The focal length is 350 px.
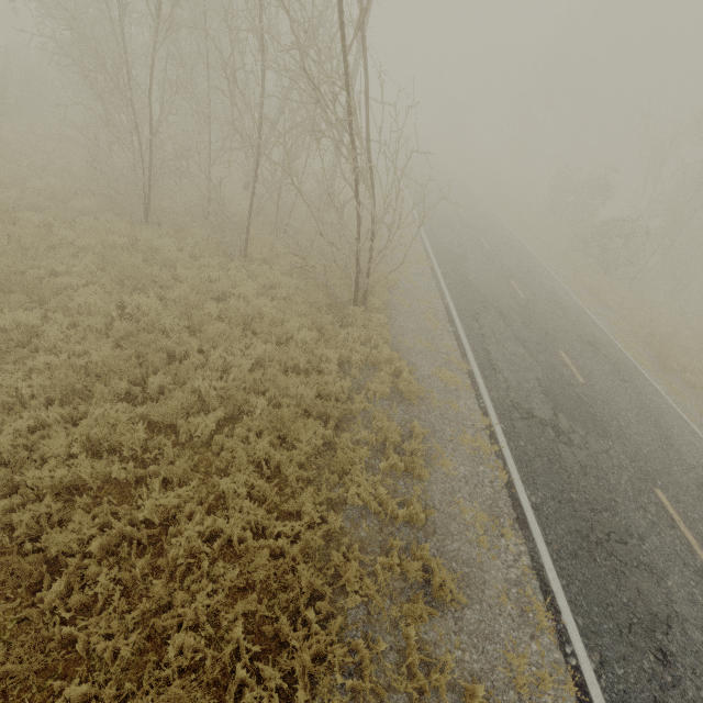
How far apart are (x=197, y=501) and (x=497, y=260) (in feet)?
54.4

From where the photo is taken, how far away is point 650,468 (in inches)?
337

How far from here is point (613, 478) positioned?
798 cm

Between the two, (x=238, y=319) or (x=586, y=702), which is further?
(x=238, y=319)

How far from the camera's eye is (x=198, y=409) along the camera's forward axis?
273 inches

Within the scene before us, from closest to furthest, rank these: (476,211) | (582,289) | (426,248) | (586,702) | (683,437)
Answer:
(586,702) → (683,437) → (426,248) → (582,289) → (476,211)

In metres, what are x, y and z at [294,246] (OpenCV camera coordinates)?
(-2.03, -3.76, 12.59)

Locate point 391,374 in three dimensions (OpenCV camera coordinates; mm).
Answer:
(1026, 576, 8992)

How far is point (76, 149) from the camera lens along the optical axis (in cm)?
1403

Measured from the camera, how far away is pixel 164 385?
272 inches

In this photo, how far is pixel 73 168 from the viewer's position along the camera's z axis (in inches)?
481

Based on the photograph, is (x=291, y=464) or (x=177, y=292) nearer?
(x=291, y=464)

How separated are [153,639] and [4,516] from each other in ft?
8.31

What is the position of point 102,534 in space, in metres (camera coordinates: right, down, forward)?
(-3.46, 2.54, 4.89)

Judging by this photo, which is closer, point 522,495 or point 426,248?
point 522,495

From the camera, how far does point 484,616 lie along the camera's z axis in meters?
5.36

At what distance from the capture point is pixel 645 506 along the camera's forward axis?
7.57m

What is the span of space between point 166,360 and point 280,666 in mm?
5841

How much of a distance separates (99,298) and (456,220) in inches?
742

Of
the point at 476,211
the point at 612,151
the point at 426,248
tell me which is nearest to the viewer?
the point at 426,248

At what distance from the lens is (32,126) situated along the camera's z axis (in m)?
14.1
